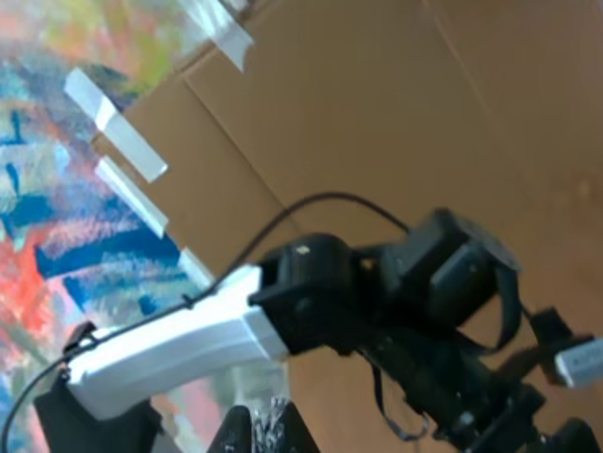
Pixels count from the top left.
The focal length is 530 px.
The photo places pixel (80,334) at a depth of 46.3 centimetres.
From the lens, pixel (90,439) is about 40.9 centimetres away.
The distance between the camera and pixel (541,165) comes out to 99.1 centimetres.
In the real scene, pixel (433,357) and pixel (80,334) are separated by 30.5 centimetres, point to point.
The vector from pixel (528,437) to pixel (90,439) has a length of 32.5 centimetres.
